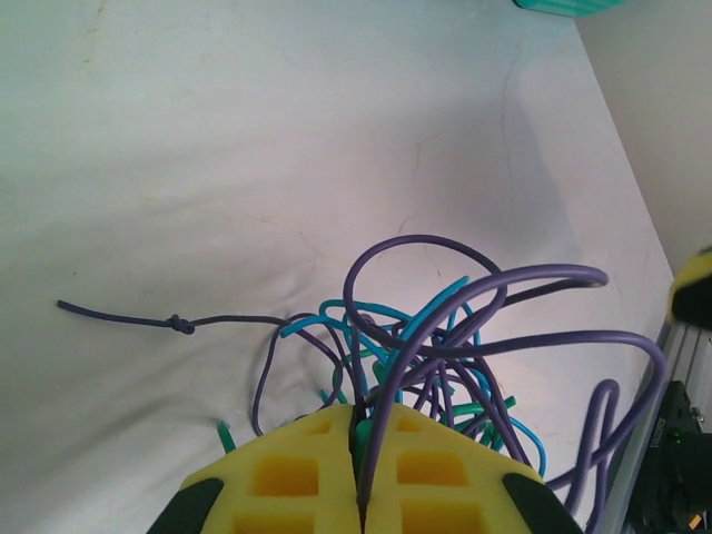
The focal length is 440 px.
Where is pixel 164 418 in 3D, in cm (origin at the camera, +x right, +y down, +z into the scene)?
(-6.0, 4.7, 13.4)

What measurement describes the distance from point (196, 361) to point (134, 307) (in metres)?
0.03

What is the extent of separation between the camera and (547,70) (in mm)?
425

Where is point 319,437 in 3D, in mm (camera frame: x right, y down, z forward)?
(-6, 30, 76)

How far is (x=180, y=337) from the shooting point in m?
0.14

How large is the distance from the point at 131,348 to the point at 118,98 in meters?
0.08

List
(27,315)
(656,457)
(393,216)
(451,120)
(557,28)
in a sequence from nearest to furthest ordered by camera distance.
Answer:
(27,315) < (393,216) < (451,120) < (656,457) < (557,28)

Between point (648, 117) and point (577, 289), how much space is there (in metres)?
0.37

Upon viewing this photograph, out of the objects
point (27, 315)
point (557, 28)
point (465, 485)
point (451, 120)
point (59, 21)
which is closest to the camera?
point (465, 485)

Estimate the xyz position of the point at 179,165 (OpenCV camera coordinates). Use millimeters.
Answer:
(-64, -36, 156)

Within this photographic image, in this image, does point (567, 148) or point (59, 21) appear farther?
point (567, 148)

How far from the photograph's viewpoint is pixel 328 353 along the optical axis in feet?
0.58

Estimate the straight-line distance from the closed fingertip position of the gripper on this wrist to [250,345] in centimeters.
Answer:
7.7

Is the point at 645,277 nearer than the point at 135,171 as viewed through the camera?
No

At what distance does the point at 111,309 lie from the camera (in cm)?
13.2

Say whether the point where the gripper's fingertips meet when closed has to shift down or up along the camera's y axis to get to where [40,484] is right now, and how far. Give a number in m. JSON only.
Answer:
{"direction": "down", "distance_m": 0.022}

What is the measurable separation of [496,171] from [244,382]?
0.23m

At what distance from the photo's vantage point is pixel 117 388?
0.13 m

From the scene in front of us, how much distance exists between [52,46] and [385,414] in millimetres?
153

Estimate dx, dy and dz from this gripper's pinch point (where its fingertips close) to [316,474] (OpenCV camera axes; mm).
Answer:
(-8, 0, -21)

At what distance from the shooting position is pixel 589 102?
0.49m

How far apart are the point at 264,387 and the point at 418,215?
128 mm

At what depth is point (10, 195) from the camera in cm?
12.2

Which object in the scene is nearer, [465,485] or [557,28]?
[465,485]

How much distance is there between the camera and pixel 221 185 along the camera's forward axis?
166 millimetres

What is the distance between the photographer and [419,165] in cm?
25.1

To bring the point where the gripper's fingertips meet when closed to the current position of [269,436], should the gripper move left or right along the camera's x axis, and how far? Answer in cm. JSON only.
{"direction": "left", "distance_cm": 1.7}
